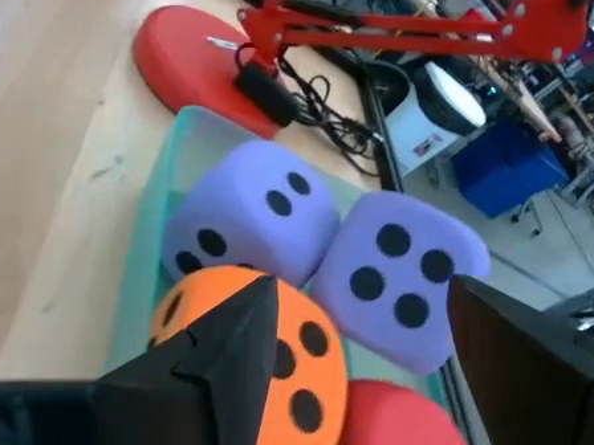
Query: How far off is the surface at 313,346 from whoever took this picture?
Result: 0.18 m.
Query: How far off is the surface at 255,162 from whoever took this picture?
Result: 0.23 m.
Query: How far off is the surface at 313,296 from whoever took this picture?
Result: 0.21 m.
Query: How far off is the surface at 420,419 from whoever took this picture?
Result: 0.20 m.
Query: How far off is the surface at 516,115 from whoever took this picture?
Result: 2.83 m.
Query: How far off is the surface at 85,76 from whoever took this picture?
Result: 0.30 m.
